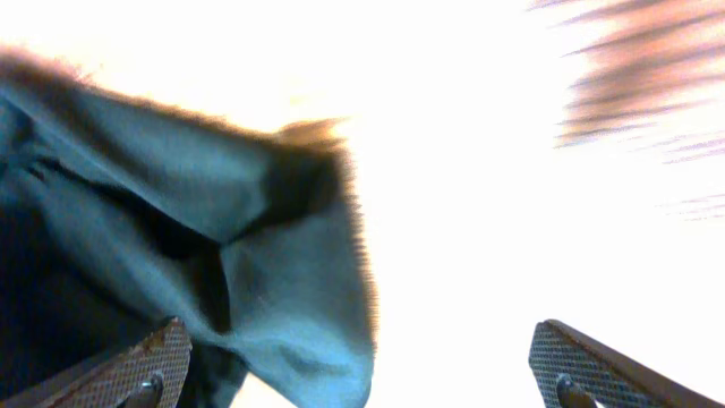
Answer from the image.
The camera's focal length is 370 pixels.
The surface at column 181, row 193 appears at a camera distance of 14.2 cm.
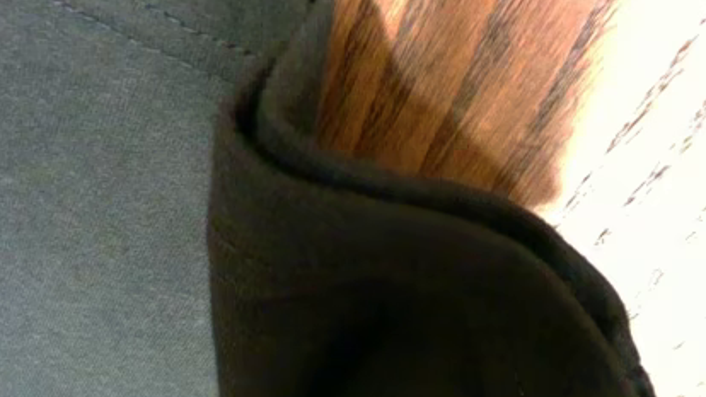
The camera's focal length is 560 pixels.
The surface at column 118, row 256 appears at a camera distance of 10.5 cm.
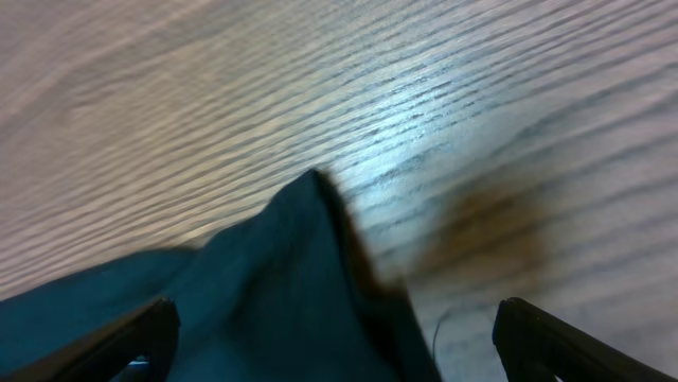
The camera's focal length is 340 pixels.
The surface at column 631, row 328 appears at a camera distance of 10.8 cm.
